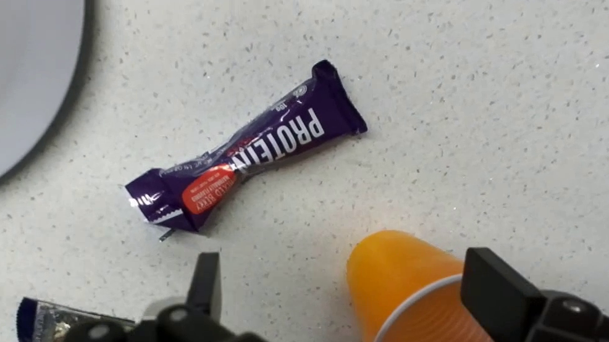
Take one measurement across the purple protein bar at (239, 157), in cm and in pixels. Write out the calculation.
Actual span ≈ 14.2 cm
Opposite edges: (144, 214), (346, 94)
Span in the image = √((346 − 144)² + (214 − 94)²) = 235 px
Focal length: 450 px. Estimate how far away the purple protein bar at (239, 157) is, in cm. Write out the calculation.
Depth = focal length × actual span ÷ span in the image = 450 × 14.2 ÷ 235 = 27.2 cm
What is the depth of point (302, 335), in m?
0.328
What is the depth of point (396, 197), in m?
0.302
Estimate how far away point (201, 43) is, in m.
0.271
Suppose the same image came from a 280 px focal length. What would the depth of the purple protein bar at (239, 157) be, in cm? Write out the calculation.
Depth = focal length × actual span ÷ span in the image = 280 × 14.2 ÷ 235 = 16.9 cm
